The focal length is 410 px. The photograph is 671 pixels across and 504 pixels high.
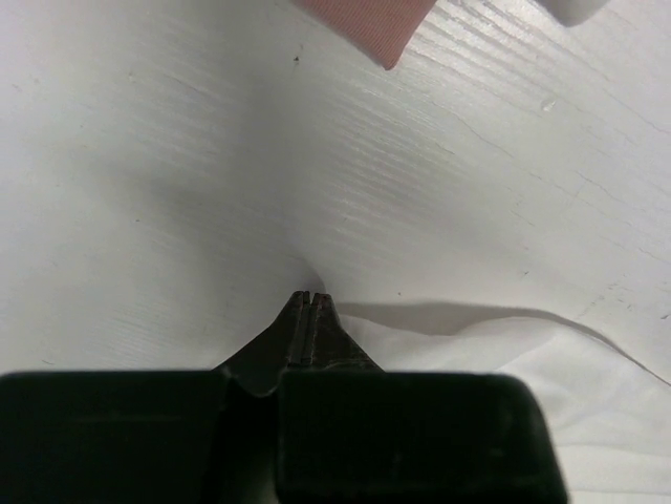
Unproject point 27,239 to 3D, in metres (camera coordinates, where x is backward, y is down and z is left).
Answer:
(-0.140, -0.006, 0.103)

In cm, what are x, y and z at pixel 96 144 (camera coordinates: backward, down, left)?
(-12.1, -3.3, 6.8)

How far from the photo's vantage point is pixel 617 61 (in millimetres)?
108

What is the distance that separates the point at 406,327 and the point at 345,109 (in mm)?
88

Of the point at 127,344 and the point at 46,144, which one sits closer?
the point at 46,144

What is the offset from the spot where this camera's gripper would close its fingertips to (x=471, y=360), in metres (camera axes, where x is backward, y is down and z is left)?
(-0.021, 0.027, -0.065)

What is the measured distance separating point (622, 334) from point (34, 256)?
22.7 cm

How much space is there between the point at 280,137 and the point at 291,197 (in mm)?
20

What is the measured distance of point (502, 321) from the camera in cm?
16.1

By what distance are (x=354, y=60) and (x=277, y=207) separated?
0.05 metres

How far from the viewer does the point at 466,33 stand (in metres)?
0.10

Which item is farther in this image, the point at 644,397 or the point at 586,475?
the point at 586,475

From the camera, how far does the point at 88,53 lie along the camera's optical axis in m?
0.11

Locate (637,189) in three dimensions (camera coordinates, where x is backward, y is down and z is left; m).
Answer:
(-0.129, -0.021, -0.099)

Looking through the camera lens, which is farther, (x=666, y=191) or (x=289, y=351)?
(x=666, y=191)

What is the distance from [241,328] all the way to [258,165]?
0.229 ft

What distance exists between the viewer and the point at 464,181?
12.8 centimetres

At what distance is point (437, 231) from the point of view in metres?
0.14

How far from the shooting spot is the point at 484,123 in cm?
11.8

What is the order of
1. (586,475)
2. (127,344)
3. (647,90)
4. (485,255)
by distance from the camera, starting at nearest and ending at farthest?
(647,90) → (485,255) → (127,344) → (586,475)

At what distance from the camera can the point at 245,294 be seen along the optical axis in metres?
0.15

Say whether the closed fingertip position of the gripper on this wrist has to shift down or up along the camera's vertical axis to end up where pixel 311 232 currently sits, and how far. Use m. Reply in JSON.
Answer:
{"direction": "up", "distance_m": 0.025}

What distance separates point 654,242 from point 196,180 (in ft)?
0.51

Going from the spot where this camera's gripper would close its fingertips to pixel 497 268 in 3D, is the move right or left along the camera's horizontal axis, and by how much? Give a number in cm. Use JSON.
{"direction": "right", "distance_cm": 6.6}

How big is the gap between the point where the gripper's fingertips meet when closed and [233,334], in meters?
0.04

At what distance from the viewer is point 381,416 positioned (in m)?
0.03

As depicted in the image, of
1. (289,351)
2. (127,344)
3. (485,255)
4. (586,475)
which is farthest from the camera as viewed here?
(586,475)
